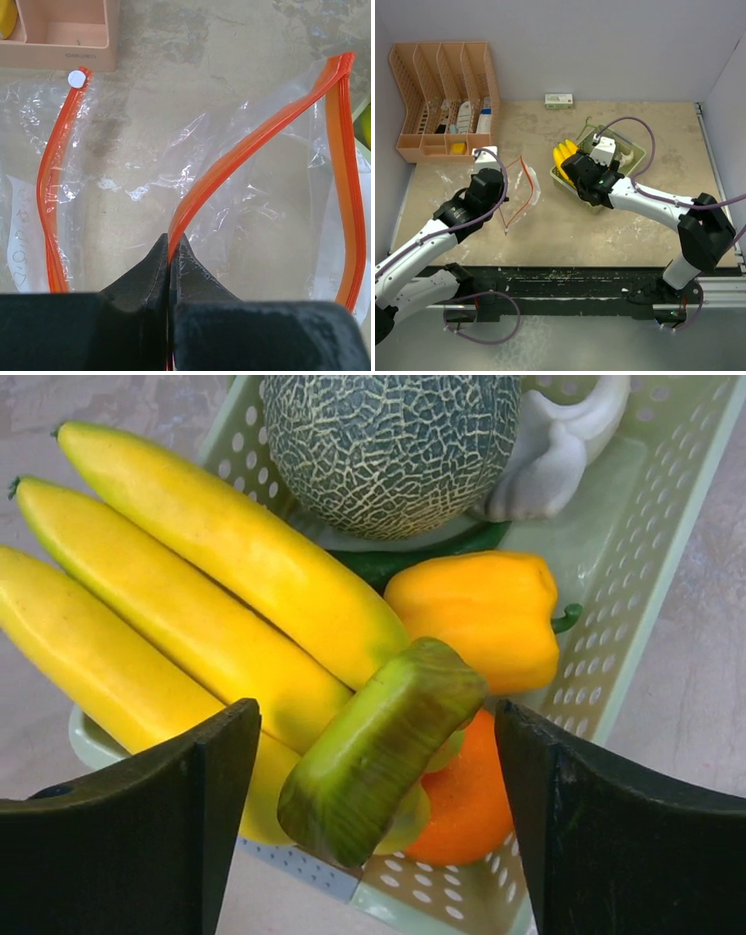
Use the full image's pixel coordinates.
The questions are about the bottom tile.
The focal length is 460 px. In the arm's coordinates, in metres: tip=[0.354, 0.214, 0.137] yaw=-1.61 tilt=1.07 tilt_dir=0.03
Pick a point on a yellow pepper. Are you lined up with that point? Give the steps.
Yellow pepper: pixel (478, 614)
Going straight down, the gripper lands at: (405, 723)
Gap right in the picture ≈ 0.037 m
Gap up in the picture ≈ 0.044 m
Picture right, in the arm's axes = (cos(yaw), sin(yaw)) = (cos(-1.61), sin(-1.61)) = (-0.039, -0.999)
Picture up, in the arm's axes = (-sin(yaw), cos(yaw)) = (0.999, -0.039)
Move = gap right · picture right + gap up · picture up = 0.037 · (-0.039, -0.999) + 0.044 · (0.999, -0.039) = (0.043, -0.039) m
Target = tip + move = (0.354, 0.214) + (0.043, -0.039) = (0.397, 0.175) m
Length of the move = √(0.043² + (-0.039)²) = 0.058 m
Lined up (within 0.02 m)? 0.058 ≥ 0.02, so no
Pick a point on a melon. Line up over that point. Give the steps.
Melon: pixel (391, 444)
Going straight down, the gripper lands at: (405, 723)
Gap right in the picture ≈ 0.004 m
Gap up in the picture ≈ 0.100 m
Picture right, in the arm's axes = (cos(yaw), sin(yaw)) = (cos(-1.61), sin(-1.61)) = (-0.039, -0.999)
Picture up, in the arm's axes = (-sin(yaw), cos(yaw)) = (0.999, -0.039)
Move = gap right · picture right + gap up · picture up = 0.004 · (-0.039, -0.999) + 0.100 · (0.999, -0.039) = (0.100, -0.008) m
Target = tip + move = (0.354, 0.214) + (0.100, -0.008) = (0.454, 0.206) m
Length of the move = √(0.100² + (-0.008)²) = 0.100 m
Already lined up (within 0.02 m)? 0.100 ≥ 0.02, so no
